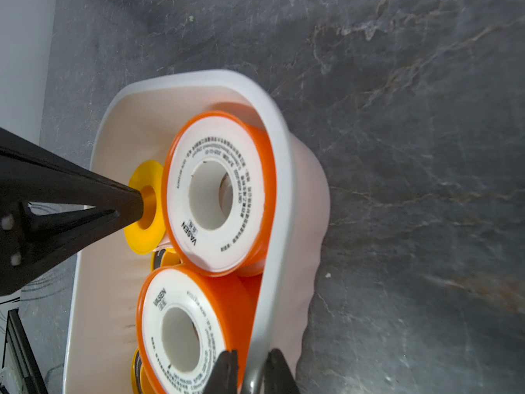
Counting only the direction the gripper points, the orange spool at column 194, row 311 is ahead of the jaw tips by 3 cm.
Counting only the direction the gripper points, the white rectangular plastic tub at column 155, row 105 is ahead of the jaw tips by 10 cm.
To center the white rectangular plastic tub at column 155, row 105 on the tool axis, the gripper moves 6 cm to the left and 7 cm up.
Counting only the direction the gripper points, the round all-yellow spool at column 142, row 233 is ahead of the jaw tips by 8 cm.
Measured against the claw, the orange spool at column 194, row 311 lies left.
